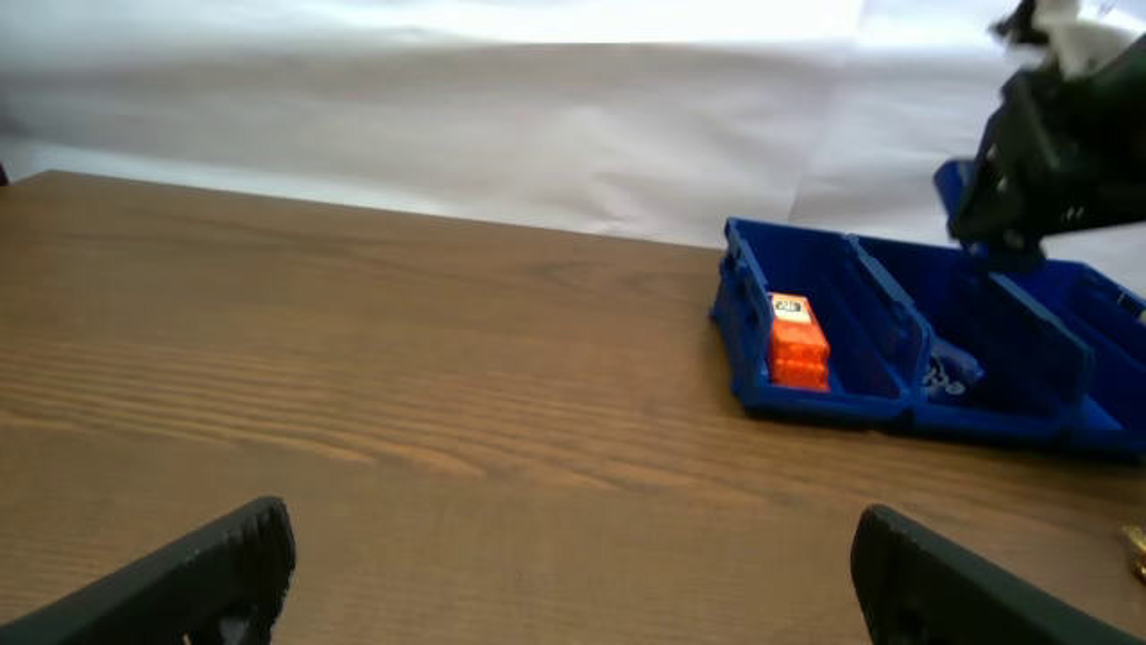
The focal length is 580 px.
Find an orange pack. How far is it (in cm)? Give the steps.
Pixel: (799, 341)
Edge pixels: (770, 339), (827, 344)
Size in pixels = √((827 − 770)² + (344 − 339)²) = 57 px
Real size ≈ 3.8 cm
Distance = focal length × real size ÷ size in pixels = 580 × 3.8 ÷ 57 = 38.7 cm
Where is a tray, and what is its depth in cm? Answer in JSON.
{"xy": [808, 404], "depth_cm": 36.9}
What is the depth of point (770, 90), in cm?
53.4
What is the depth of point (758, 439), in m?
0.37
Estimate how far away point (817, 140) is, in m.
0.56
